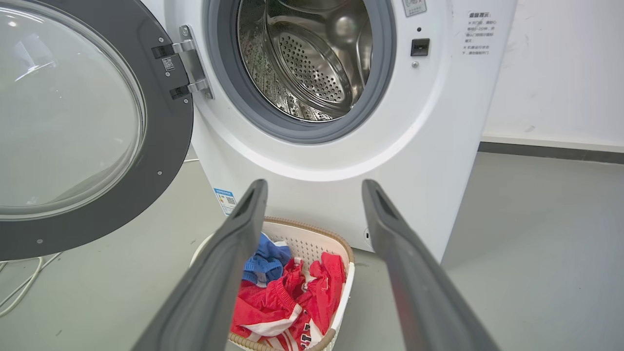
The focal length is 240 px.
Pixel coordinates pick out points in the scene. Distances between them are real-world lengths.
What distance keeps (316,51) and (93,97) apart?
58.2cm

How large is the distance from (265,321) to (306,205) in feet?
0.833

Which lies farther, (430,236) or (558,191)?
(558,191)

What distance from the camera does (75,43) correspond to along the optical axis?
1.115 feet

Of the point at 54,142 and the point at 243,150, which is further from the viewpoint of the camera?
the point at 243,150

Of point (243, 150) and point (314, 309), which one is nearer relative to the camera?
point (314, 309)

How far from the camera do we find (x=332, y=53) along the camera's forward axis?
0.735 metres

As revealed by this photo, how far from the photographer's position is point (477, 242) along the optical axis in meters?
0.613

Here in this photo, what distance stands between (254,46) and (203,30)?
0.962ft

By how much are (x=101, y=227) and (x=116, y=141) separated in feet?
0.578

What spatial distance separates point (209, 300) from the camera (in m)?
0.061

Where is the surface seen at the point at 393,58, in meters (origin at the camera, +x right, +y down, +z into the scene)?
(0.123, -0.167, 0.348)

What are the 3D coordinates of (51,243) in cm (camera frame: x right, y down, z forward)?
(-45.6, 12.6, 40.2)

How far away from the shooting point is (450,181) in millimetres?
402

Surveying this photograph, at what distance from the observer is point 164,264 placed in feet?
2.251

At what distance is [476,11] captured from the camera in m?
0.266

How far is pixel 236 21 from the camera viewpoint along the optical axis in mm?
465

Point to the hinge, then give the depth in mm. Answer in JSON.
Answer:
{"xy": [187, 68], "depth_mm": 469}
